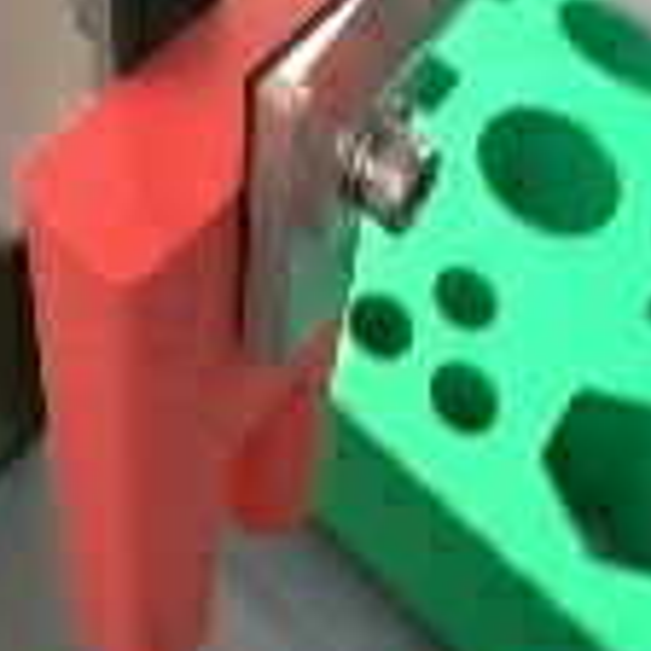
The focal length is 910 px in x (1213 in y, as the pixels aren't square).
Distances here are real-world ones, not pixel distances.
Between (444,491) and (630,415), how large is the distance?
7.2cm

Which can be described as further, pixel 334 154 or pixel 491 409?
pixel 491 409

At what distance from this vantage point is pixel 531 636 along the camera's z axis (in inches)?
10.84

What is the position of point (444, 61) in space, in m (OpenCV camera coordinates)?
(0.045, -0.077, 0.375)

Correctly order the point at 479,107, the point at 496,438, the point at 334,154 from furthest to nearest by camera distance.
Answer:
the point at 479,107 > the point at 496,438 > the point at 334,154

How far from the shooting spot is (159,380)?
0.447 feet

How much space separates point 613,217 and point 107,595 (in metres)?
0.233

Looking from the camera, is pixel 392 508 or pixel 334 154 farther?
pixel 392 508

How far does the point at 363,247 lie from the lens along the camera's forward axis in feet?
1.042

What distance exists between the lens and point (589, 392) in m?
0.305

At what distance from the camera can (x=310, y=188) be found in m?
0.122

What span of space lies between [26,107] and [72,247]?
0.987ft

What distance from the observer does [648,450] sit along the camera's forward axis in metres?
0.312

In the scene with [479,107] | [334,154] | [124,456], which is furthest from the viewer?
[479,107]

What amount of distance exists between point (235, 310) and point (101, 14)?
1.57 inches

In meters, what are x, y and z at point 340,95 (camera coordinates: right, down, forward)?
(0.001, -0.021, 0.117)

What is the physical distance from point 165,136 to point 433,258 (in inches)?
7.79

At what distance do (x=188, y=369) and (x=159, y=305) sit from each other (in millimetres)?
18

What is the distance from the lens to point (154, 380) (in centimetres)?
13.5

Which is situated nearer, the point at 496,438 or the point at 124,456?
the point at 124,456

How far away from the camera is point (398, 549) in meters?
0.298

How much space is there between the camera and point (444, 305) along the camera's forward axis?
12.85 inches

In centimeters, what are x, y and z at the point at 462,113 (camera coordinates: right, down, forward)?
(5.0, -6.0, 36.0)
